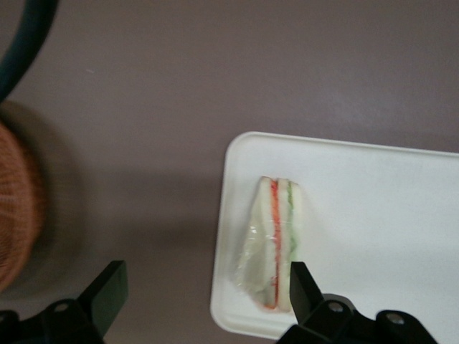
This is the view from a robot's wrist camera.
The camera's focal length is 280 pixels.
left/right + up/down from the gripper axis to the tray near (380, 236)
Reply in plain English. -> You'd move 20 centimeters to the right and 5 centimeters down.
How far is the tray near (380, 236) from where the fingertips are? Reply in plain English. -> approx 27 centimeters
